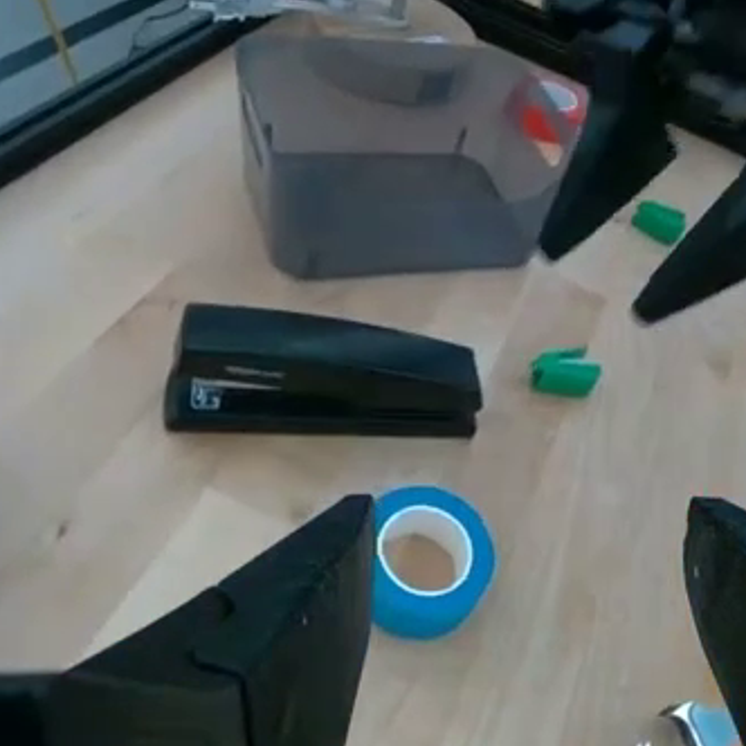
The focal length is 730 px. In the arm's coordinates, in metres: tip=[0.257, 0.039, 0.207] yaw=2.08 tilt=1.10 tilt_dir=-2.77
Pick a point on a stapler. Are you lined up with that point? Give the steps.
Stapler: pixel (322, 371)
Where the gripper would land, going straight down: below the image
Gap right in the image ≈ -0.031 m
Gap up in the image ≈ 0.173 m
Image right, in the arm's axes = (cos(yaw), sin(yaw)) = (cos(2.08), sin(2.08)) = (-0.487, 0.873)
Image up, in the arm's axes = (-sin(yaw), cos(yaw)) = (-0.873, -0.487)
Move = gap right * image right + gap up * image up = -0.031 * (-0.487, 0.873) + 0.173 * (-0.873, -0.487) = (-0.136, -0.111) m
Target = tip + move = (0.257, 0.039) + (-0.136, -0.111) = (0.121, -0.072) m
Distance to move = sqrt((-0.136)^2 + (-0.111)^2) = 0.176 m
Lined up (within 0.02 m)? 0.176 >= 0.02, so no
